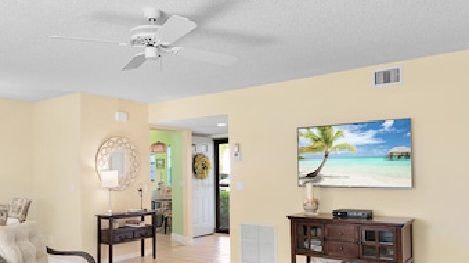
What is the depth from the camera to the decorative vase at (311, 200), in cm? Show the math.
Edges: (311, 182), (311, 213)
Actual span parallel to the image plane: about 35.3 cm
Apparent span = 213 - 182 = 31 px
Focal length: about 400 px
Depth = focal length * actual span / apparent span = 400 * 35.3 / 31 = 455.5 cm
